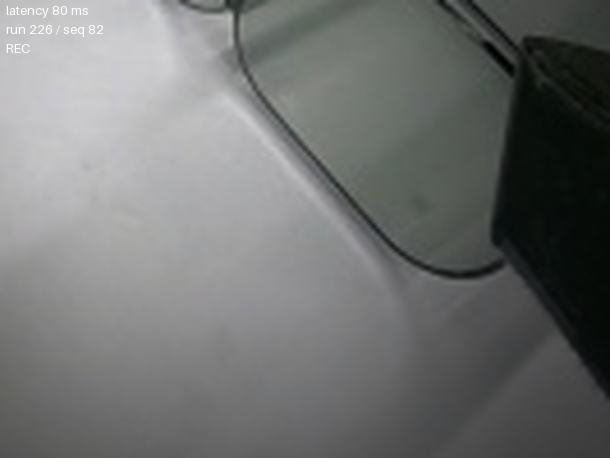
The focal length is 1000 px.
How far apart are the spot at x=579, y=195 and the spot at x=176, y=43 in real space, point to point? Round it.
10 centimetres
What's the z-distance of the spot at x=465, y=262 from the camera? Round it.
18 centimetres
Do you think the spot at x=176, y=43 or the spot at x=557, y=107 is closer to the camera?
the spot at x=557, y=107
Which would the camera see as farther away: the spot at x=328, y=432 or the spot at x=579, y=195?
the spot at x=328, y=432
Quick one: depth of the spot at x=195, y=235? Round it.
16 centimetres
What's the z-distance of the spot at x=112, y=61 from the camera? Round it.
17 centimetres
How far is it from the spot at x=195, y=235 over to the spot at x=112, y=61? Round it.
4 centimetres
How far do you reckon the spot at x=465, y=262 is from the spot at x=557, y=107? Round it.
8 centimetres
